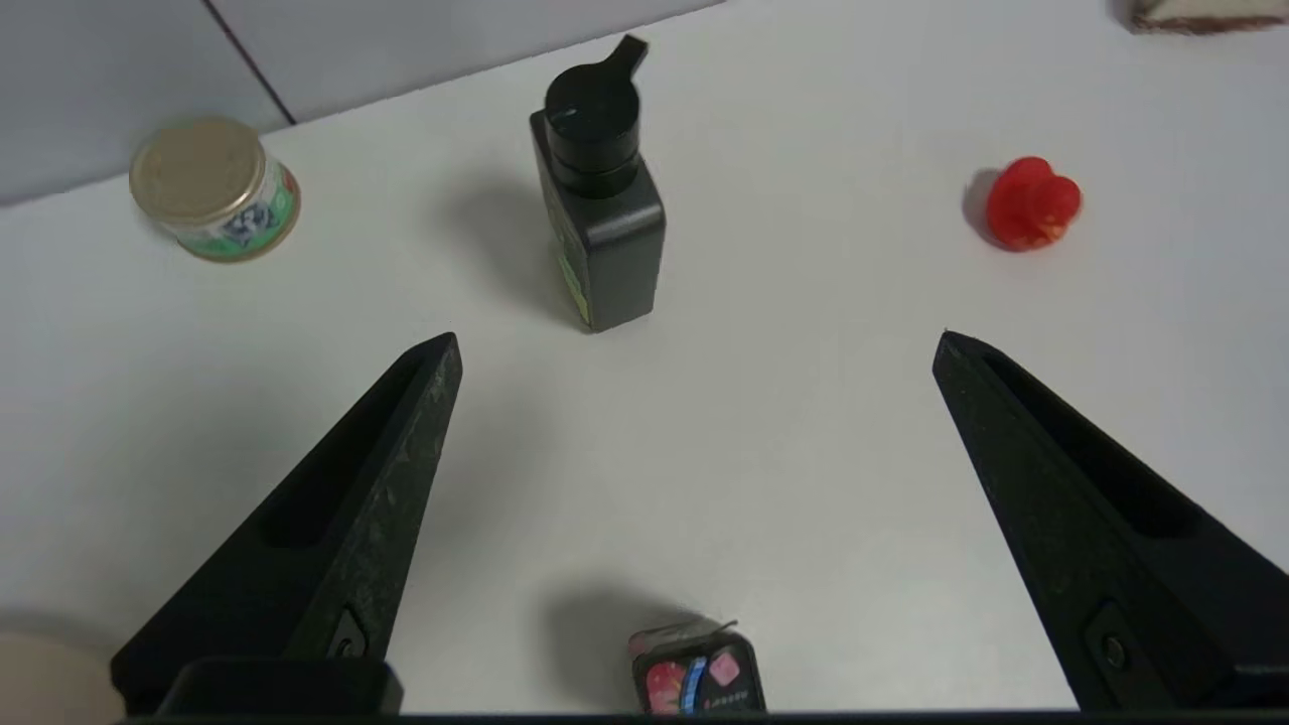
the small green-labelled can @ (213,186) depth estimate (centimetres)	31.6
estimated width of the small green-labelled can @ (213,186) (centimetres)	6.2
